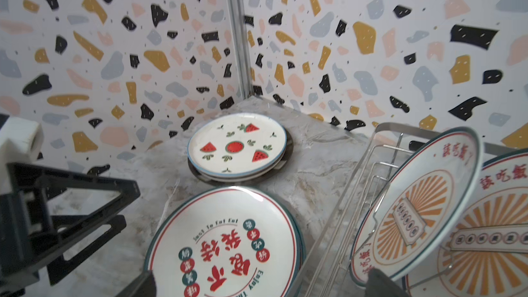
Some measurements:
the red-character plate near column 225, row 260 side relative to gripper (left/right) ... left
forward fingertip travel left to the red-character plate near column 225, row 260 ... 5 inches
